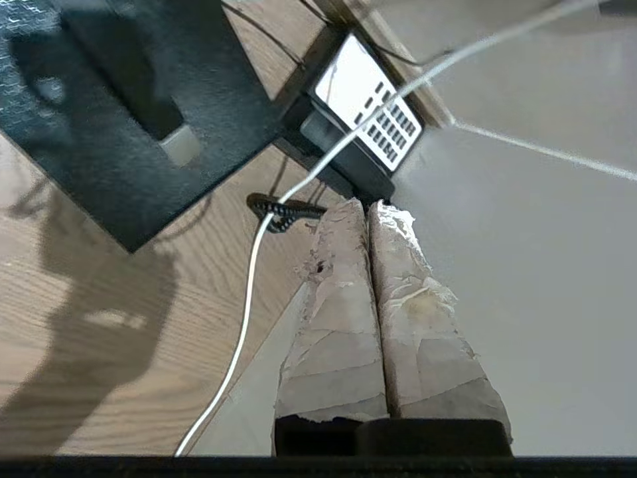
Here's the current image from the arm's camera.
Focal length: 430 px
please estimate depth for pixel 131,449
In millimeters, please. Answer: 617 mm.
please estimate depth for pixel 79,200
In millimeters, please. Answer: 451 mm.
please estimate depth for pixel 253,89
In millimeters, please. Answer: 492 mm.
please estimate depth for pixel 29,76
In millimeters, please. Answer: 376 mm.
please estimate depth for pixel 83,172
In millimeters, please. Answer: 439 mm.
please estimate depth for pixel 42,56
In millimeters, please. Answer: 374 mm.
